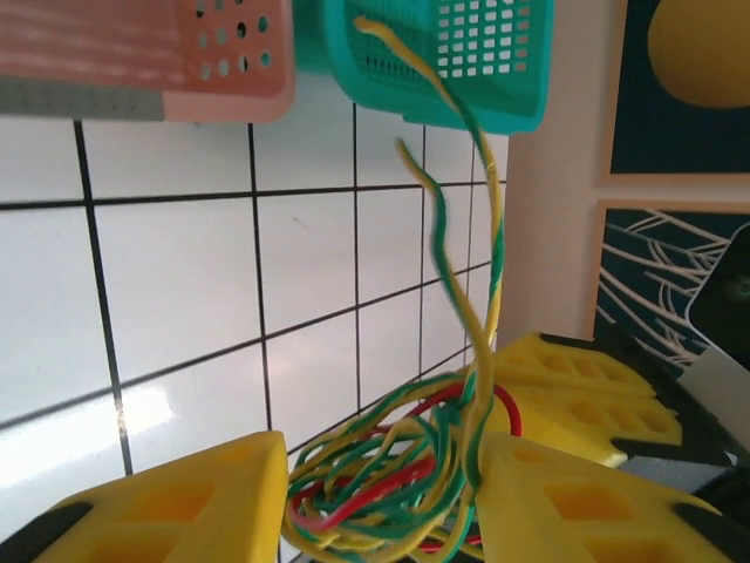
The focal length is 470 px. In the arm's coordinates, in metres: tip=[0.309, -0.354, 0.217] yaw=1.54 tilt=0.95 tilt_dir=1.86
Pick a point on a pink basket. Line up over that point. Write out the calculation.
Pink basket: pixel (215, 59)
Where the gripper would land: (31, 303)
Error right in the image ≈ 0.083 m
Error up in the image ≈ 0.118 m
Image right, in the arm's axes = (cos(yaw), sin(yaw)) = (cos(1.54), sin(1.54)) = (0.031, 1.000)
Image up, in the arm's axes = (-sin(yaw), cos(yaw)) = (-1.000, 0.031)
Move = error right · image right + error up · image up = 0.083 · (0.031, 1.000) + 0.118 · (-1.000, 0.031) = (-0.115, 0.087) m
New position = tip + move = (0.309, -0.354) + (-0.115, 0.087) = (0.194, -0.267) m
Length of the move = √((-0.115)² + 0.087²) = 0.144 m
Lined up to begin with (within 0.02 m)? 0.144 ≥ 0.02, so no
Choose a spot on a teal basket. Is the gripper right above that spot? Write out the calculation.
Teal basket: pixel (488, 46)
Where the gripper would land: (31, 303)
Error right in the image ≈ 0.331 m
Error up in the image ≈ 0.171 m
Image right, in the arm's axes = (cos(yaw), sin(yaw)) = (cos(1.54), sin(1.54)) = (0.031, 1.000)
Image up, in the arm's axes = (-sin(yaw), cos(yaw)) = (-1.000, 0.031)
Move = error right · image right + error up · image up = 0.331 · (0.031, 1.000) + 0.171 · (-1.000, 0.031) = (-0.161, 0.336) m
New position = tip + move = (0.309, -0.354) + (-0.161, 0.336) = (0.148, -0.018) m
Length of the move = √((-0.161)² + 0.336²) = 0.373 m
Lined up (within 0.02 m)? 0.373 ≥ 0.02, so no
